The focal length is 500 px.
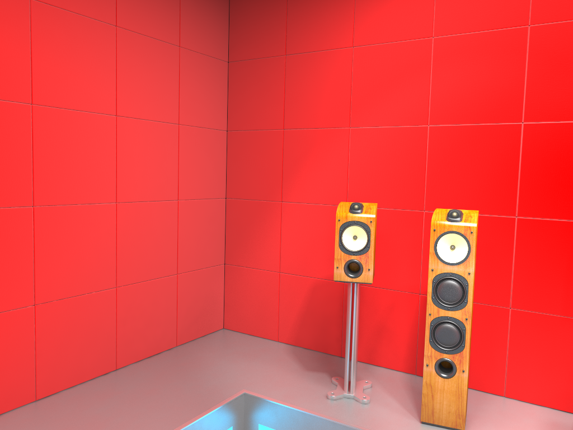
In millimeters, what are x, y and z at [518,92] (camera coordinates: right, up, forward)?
(1227, 650, 2625)

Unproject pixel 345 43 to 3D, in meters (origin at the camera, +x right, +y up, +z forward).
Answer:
(0.37, 1.08, 3.14)

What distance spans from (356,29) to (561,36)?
1.15m

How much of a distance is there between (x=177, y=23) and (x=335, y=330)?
7.36 feet

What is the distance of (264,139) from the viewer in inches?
138

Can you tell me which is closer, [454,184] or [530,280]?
[530,280]

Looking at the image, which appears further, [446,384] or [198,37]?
[198,37]

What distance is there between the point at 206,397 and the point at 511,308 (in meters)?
1.72

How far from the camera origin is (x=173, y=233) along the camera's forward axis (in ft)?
10.8

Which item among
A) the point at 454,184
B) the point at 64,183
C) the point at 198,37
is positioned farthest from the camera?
the point at 198,37

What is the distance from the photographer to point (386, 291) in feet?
10.1

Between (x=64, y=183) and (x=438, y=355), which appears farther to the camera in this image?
(x=64, y=183)

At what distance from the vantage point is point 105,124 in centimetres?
278

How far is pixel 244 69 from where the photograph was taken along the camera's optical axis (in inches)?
140

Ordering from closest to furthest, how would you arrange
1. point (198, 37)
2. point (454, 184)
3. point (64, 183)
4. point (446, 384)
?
1. point (446, 384)
2. point (64, 183)
3. point (454, 184)
4. point (198, 37)

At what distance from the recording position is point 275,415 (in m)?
2.61

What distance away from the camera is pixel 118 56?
2.83m

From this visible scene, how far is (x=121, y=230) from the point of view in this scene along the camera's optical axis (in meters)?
2.93

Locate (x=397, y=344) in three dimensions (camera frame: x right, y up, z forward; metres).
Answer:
(0.69, -0.80, 3.06)

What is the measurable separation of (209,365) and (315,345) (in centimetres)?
74

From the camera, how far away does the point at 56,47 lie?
2507 mm

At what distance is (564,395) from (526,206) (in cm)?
100

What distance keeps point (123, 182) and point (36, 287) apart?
76 cm
